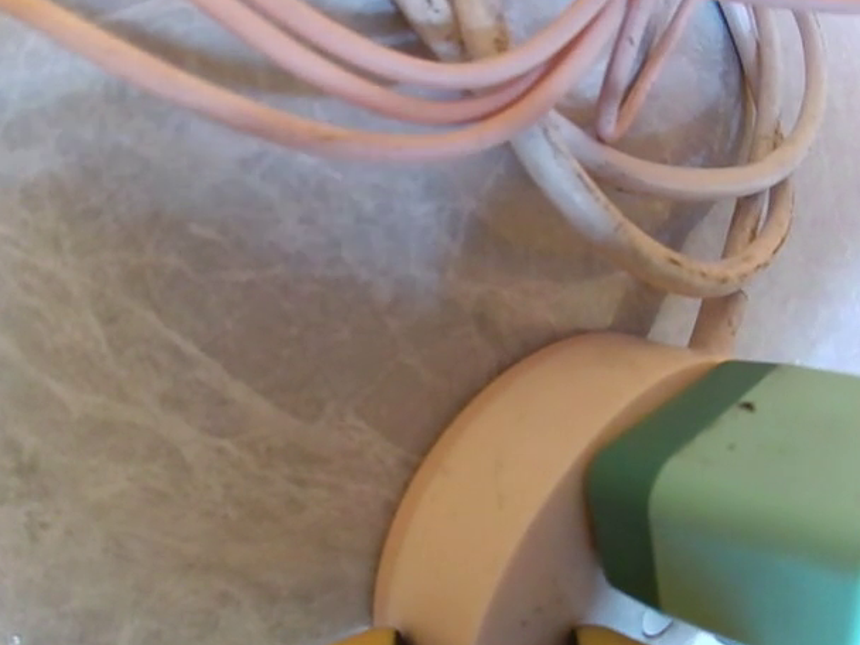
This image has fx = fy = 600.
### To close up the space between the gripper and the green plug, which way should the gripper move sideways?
right

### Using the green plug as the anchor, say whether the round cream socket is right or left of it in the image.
left

